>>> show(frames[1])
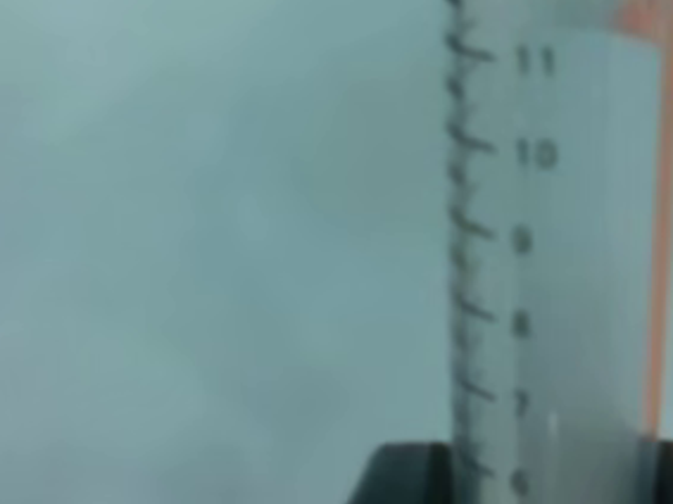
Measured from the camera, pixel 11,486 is 32.9 cm away.
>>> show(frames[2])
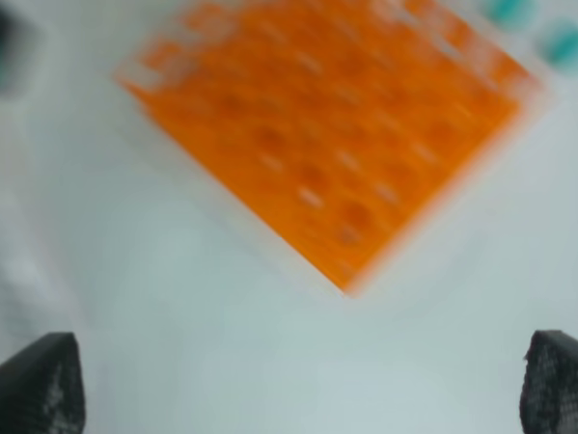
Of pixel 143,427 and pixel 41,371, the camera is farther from pixel 143,427.
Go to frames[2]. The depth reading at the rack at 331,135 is 35.0 cm.
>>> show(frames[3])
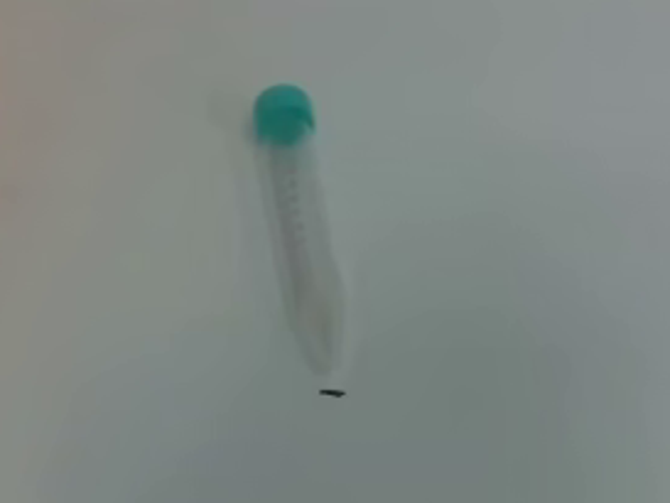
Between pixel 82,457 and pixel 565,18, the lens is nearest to pixel 82,457.
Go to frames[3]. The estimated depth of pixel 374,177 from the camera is 53.8 cm.
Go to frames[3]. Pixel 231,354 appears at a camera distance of 48.2 cm.
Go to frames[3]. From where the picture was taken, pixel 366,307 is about 49.6 cm away.
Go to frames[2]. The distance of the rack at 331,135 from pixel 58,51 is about 20.7 cm.
